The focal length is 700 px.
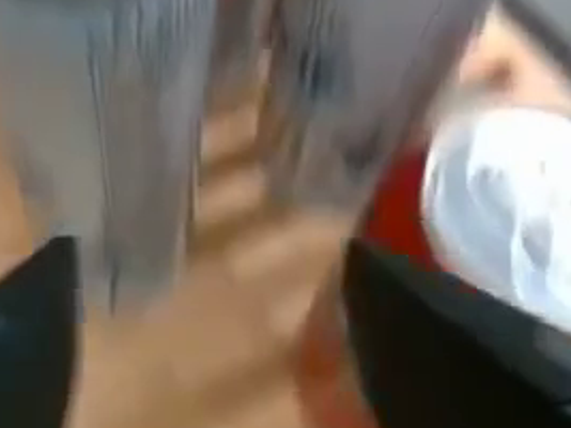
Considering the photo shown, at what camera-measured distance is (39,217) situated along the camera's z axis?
7.13 inches

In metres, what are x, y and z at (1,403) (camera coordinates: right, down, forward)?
(-0.027, 0.018, 0.065)

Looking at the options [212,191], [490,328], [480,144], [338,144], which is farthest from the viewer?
[212,191]

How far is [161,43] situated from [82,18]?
0.064ft

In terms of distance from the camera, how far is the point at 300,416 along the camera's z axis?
24.2cm

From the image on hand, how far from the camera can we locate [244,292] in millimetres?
260

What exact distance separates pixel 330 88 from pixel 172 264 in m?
0.077

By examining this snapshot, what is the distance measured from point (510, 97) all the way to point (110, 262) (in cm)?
21.0

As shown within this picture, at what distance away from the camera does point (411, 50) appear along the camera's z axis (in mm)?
187

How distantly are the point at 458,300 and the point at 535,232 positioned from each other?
0.213 ft

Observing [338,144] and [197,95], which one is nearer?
[197,95]

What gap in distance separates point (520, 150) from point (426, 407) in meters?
0.082

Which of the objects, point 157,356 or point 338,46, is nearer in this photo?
point 338,46

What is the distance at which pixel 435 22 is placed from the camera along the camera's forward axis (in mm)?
179

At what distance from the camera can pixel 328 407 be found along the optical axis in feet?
0.764

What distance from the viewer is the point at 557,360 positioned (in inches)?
2.89

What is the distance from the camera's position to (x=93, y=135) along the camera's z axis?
145 mm

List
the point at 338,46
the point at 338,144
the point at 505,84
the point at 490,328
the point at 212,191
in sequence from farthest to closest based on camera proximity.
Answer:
the point at 505,84
the point at 212,191
the point at 338,144
the point at 338,46
the point at 490,328

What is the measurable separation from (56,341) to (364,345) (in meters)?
0.044

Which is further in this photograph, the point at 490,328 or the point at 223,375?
the point at 223,375

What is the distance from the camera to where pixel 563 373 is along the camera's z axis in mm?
71

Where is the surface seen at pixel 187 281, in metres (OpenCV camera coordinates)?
(-0.037, 0.025, 0.258)

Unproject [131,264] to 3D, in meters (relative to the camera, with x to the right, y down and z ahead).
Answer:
(-0.046, 0.015, 0.205)
